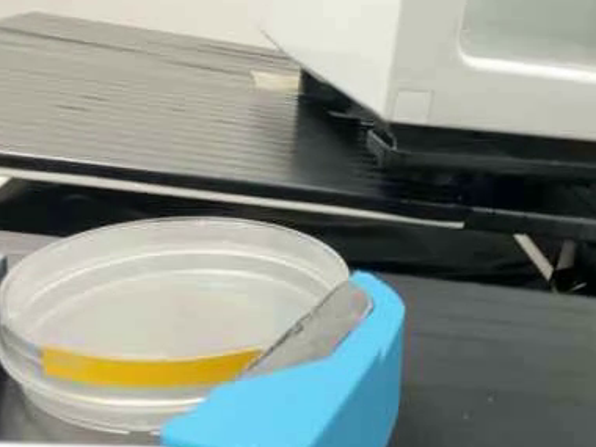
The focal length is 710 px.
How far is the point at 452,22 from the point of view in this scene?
1.221ft

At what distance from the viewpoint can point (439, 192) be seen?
1.399 feet

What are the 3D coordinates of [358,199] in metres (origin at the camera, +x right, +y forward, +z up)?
(0.035, 0.409, 0.014)

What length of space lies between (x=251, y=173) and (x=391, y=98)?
0.314 ft

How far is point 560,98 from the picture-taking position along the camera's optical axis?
40.4 centimetres

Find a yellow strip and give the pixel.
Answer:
[146,369]

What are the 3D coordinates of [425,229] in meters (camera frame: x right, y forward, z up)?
(0.077, 0.424, -0.004)

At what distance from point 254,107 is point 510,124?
237 mm

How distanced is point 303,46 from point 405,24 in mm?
184

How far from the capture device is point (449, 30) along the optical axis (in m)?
0.373

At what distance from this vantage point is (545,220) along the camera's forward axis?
0.413m

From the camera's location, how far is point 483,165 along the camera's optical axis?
15.74 inches

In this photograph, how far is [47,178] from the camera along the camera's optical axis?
397 mm

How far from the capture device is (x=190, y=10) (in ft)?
3.406

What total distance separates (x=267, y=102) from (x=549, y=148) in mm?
254
